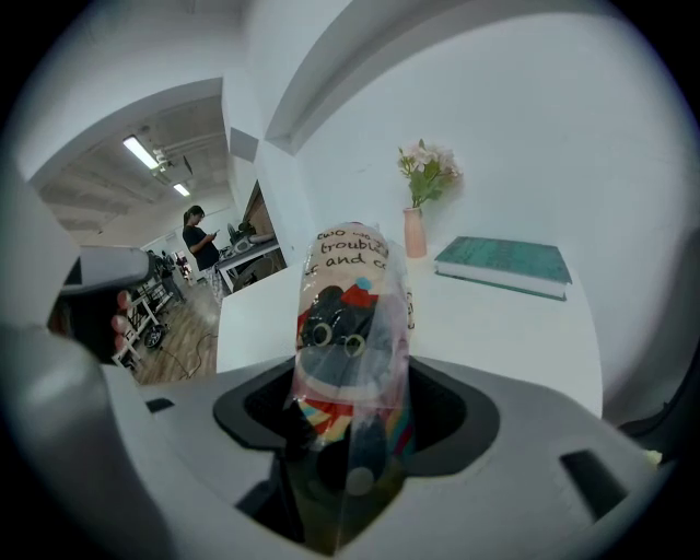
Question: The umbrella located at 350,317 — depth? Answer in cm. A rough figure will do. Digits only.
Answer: 9

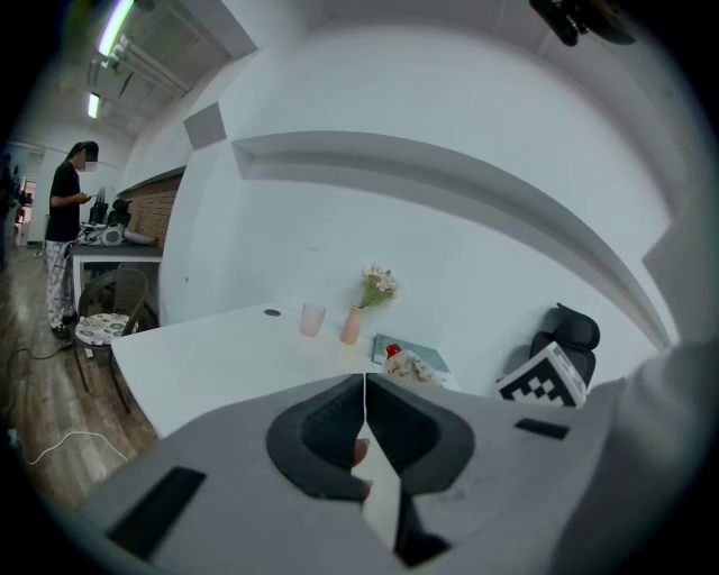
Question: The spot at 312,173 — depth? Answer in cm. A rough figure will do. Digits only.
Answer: 66

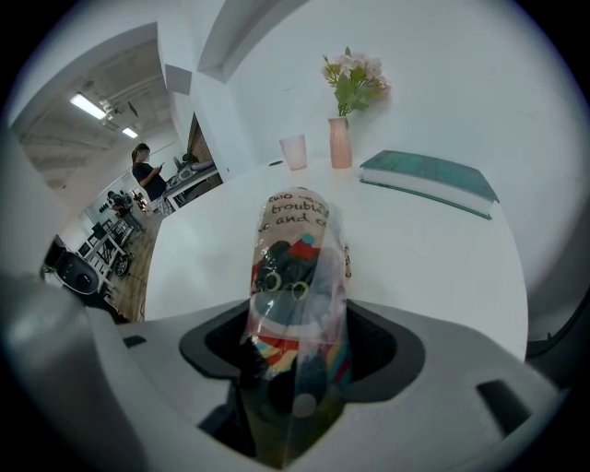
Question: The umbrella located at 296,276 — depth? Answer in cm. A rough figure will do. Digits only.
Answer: 8

